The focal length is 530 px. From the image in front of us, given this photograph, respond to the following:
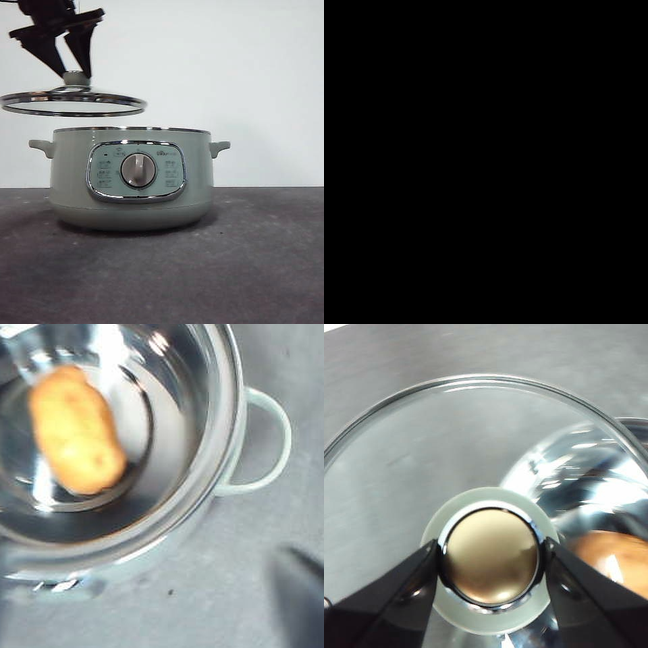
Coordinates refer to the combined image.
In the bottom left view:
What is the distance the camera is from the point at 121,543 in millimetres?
309

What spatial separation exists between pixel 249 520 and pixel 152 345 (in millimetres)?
166

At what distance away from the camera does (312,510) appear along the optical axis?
0.451m

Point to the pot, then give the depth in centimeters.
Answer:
(234, 402), 32.4 centimeters

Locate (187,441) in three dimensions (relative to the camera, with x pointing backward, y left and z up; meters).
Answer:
(-0.413, -0.020, 0.035)

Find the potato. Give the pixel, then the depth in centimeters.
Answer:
(75, 428), 34.5 centimeters

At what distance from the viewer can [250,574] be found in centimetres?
44.0

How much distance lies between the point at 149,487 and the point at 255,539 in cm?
10.0

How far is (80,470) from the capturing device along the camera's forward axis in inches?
13.76

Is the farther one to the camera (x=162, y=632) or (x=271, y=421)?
(x=271, y=421)

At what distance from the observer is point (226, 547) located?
0.443 metres

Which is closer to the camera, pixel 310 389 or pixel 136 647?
pixel 136 647

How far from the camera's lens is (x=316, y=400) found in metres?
0.468

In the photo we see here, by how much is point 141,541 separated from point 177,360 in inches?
5.60

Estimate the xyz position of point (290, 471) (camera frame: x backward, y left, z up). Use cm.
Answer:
(-45.6, -11.0, 1.3)

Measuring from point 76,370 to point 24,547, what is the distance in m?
0.128

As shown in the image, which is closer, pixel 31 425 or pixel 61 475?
pixel 61 475

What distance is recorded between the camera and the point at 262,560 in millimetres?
442

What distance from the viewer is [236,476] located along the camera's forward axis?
1.485ft
